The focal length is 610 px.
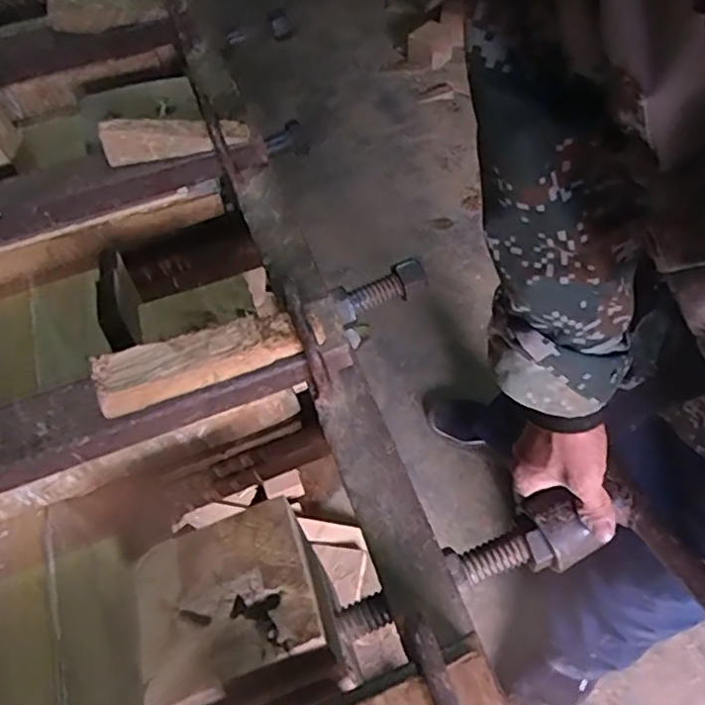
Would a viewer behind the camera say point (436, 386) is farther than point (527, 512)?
Yes

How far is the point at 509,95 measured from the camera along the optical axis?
1.035 feet

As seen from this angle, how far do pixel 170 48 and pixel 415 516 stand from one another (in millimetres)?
785

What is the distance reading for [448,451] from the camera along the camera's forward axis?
4.340 feet

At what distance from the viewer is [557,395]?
1.487 ft

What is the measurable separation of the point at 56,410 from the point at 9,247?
11.00 inches

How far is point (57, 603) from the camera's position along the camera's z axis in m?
0.538

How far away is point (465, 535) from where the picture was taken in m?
1.296

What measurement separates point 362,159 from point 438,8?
695 mm

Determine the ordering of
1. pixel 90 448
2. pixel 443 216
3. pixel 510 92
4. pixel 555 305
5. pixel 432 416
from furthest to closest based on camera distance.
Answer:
pixel 443 216 > pixel 432 416 > pixel 90 448 > pixel 555 305 > pixel 510 92

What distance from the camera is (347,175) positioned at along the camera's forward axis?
1816 mm

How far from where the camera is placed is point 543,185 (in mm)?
340

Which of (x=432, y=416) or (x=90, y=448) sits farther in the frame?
(x=432, y=416)

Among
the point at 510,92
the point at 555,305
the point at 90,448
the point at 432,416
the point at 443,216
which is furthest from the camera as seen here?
the point at 443,216

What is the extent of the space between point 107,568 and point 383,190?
145.2 cm

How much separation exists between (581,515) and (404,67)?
76.36 inches

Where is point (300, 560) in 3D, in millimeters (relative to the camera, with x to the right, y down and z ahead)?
(-36, 147, 438)

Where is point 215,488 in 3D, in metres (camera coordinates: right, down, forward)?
(-0.145, 0.145, 0.664)

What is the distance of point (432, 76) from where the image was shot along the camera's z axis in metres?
2.045

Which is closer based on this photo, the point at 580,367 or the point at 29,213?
the point at 580,367

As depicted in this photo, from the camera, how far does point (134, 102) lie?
79.0 cm

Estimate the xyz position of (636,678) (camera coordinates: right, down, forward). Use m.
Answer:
(0.491, 0.563, 1.035)

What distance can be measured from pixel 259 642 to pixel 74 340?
0.435m
